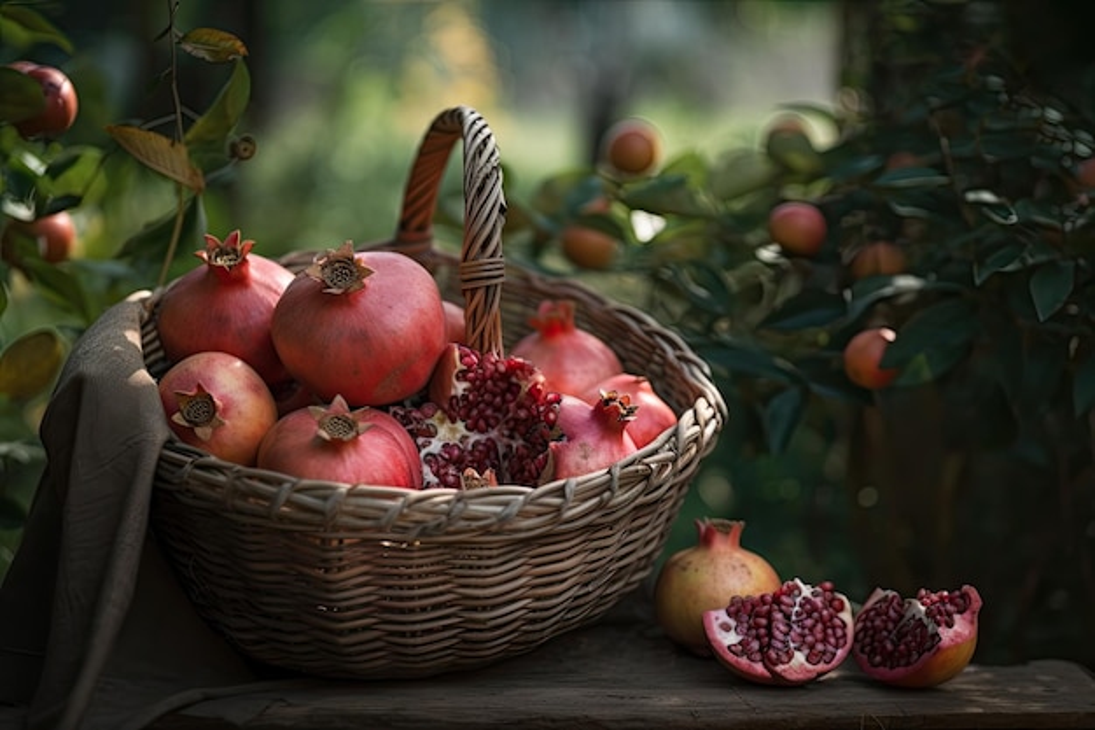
For this image, determine the depth of the pomegranate at pixel (361, 326). Measure in centimeters. Number only.
109.5
For this image, determine the depth of the point at (355, 496). Measure in centimeters. Number only.
100.6
For this image, determine the depth of the basket handle. Measure in centimeters. Number only.
113.7
For this image, determine the depth of the unripe pomegranate at pixel (707, 582). Measure in centimeters. Number only.
114.9
